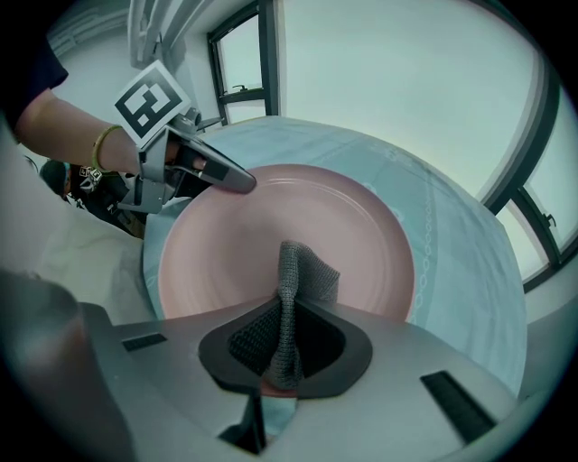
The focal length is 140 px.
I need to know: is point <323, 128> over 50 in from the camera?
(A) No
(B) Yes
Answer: A
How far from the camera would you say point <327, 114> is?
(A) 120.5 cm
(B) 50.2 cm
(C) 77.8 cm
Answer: C
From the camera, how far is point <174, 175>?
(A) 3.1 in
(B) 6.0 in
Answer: B
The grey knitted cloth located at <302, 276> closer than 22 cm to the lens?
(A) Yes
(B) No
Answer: A
